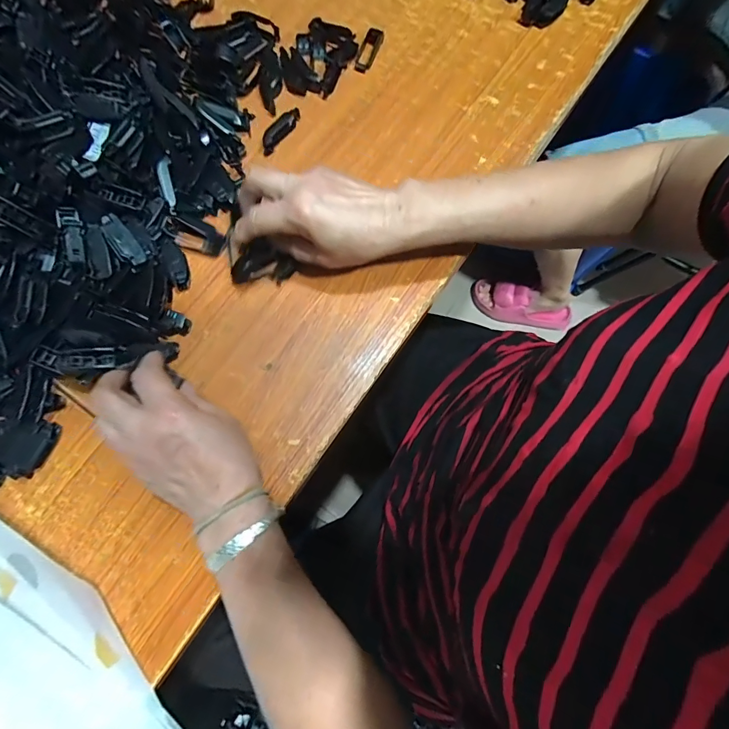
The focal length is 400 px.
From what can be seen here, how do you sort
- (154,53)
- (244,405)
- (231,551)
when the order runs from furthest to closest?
(154,53)
(244,405)
(231,551)

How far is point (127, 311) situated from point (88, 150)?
0.534 feet

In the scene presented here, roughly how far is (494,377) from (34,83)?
480 mm

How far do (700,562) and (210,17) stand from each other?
0.64m

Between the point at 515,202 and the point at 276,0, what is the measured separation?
39.4 centimetres

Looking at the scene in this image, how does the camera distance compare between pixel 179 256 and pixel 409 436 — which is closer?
pixel 179 256

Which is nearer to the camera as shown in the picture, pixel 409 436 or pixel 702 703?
pixel 702 703

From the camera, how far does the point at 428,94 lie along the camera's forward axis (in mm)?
434

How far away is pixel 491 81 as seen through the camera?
1.442 ft

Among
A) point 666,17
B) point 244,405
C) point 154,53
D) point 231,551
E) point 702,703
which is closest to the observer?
point 702,703

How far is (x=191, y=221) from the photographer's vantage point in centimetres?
37.6

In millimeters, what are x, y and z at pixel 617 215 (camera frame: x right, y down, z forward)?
(200, -118, 319)

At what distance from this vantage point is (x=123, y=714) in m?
0.29

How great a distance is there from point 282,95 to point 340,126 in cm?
7.1

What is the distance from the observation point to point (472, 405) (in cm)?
38.1

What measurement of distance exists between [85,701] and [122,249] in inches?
13.48

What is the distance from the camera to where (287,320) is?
0.38 metres

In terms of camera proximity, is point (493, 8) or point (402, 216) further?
point (493, 8)

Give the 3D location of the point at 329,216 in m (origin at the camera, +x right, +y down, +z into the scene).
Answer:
(-0.027, -0.114, 0.310)

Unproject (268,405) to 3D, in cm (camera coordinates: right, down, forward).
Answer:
(-8.5, 3.7, 35.7)

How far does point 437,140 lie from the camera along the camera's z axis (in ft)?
1.39

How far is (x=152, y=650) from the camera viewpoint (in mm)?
311

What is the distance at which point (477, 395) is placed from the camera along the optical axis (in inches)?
15.43
